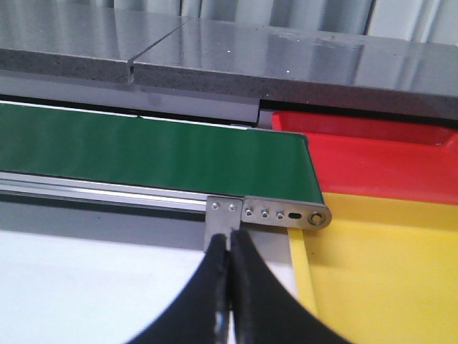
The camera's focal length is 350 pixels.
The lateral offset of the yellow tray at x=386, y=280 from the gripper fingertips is 147 millimeters to the right.
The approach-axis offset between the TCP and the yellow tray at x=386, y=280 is 181 millimeters.
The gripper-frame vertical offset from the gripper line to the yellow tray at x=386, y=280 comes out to 152 millimeters down.
